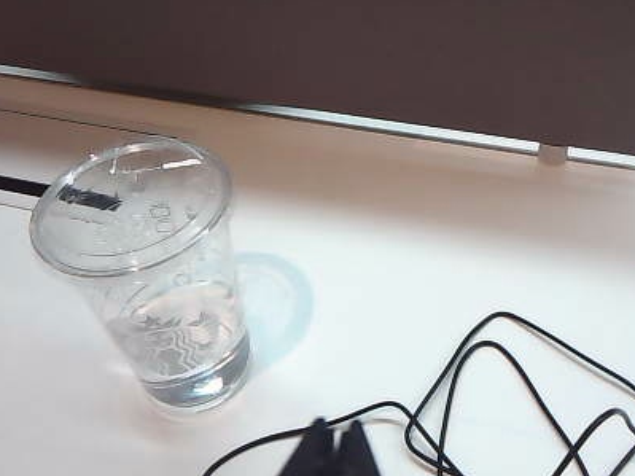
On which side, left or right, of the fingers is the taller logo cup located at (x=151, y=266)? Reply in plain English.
To reach the taller logo cup located at (x=151, y=266), the hand has to go left.

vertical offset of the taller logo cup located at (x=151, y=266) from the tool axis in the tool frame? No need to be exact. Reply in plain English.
The up/down offset of the taller logo cup located at (x=151, y=266) from the tool axis, in the gripper frame, is 5in down.

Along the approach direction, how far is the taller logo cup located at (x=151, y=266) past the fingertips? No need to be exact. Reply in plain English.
For the fingertips to be even with the taller logo cup located at (x=151, y=266), the arm must advance 8in.

